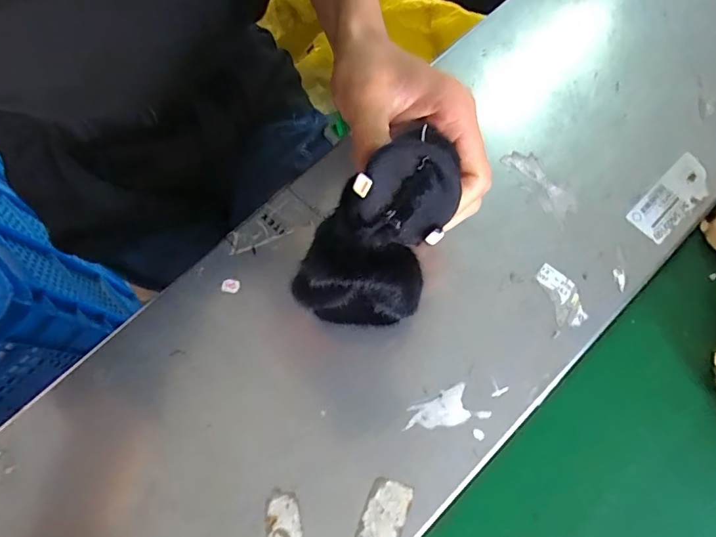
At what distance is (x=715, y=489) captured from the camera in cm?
31.4

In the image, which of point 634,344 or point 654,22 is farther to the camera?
point 654,22

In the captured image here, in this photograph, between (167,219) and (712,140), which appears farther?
(167,219)

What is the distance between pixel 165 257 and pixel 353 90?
296 mm

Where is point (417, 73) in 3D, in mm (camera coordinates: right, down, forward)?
(33, -109, 264)

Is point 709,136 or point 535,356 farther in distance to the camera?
point 709,136

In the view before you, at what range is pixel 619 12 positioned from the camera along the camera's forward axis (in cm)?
40.4

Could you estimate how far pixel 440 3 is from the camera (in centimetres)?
49.9

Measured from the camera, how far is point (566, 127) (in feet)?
1.204

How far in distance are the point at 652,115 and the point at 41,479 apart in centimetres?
61.4

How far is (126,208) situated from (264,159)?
0.134m

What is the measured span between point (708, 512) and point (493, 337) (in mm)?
187

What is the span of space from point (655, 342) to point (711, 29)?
279 millimetres

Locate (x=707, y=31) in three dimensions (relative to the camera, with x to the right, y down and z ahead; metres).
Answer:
(0.302, -0.204, 0.394)

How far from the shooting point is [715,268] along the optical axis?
351 mm

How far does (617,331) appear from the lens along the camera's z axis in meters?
0.357

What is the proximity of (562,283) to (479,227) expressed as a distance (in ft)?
0.236

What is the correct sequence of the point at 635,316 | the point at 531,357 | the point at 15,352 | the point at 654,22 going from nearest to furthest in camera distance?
1. the point at 531,357
2. the point at 635,316
3. the point at 654,22
4. the point at 15,352

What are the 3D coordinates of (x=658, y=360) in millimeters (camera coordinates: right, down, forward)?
(225, 69, 342)

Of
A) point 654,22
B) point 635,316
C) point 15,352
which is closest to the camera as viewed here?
point 635,316

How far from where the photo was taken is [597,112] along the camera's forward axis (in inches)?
14.60

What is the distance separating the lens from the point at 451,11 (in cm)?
49.3

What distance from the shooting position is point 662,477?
0.322 meters
